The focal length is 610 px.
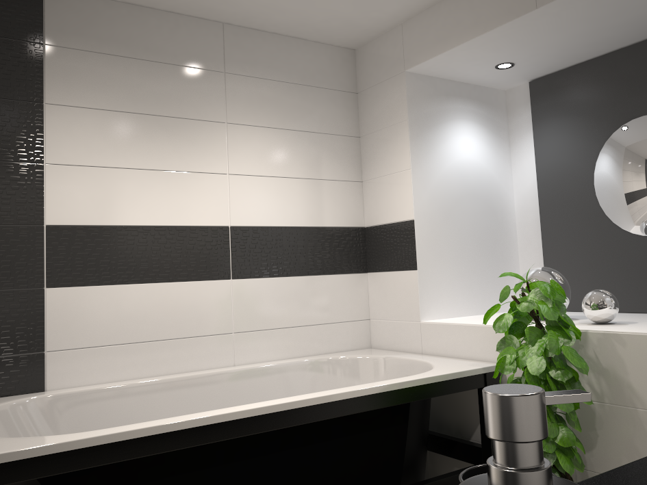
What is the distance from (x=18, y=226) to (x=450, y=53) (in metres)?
2.25

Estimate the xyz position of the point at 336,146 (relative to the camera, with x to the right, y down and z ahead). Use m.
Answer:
(0.08, -0.58, 3.64)

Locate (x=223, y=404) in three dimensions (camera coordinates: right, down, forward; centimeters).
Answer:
(-49, 80, 302)

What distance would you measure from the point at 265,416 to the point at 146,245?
120 cm

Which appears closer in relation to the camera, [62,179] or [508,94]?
[62,179]

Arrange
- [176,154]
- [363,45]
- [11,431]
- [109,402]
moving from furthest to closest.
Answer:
[363,45] > [176,154] > [109,402] > [11,431]

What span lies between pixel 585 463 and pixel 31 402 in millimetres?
2285

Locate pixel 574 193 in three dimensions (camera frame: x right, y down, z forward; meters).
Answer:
(1.42, -0.28, 3.42)

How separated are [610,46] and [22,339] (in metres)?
3.19

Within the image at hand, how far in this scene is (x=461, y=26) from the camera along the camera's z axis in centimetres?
301

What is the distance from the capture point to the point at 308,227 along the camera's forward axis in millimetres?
3486

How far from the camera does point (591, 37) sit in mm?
2992

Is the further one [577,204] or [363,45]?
[363,45]

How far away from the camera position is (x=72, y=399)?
8.73ft

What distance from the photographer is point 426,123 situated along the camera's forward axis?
3.44 metres

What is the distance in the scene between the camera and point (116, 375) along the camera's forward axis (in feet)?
9.37

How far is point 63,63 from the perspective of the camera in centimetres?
282

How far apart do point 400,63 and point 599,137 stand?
1.16 m

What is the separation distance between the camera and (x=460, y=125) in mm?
3587

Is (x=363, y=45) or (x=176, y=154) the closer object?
(x=176, y=154)

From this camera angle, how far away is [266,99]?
11.1 ft

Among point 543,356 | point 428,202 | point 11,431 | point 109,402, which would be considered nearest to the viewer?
point 543,356

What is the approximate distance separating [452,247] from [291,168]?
1027 mm
